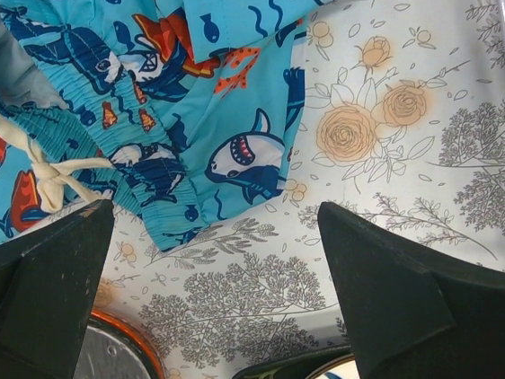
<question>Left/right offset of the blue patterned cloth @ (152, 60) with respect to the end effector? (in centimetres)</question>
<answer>left 3.9</answer>
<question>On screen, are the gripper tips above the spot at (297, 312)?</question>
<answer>yes</answer>
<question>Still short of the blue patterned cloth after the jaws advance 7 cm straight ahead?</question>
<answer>yes</answer>
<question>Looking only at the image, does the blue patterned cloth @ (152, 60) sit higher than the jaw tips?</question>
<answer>yes</answer>
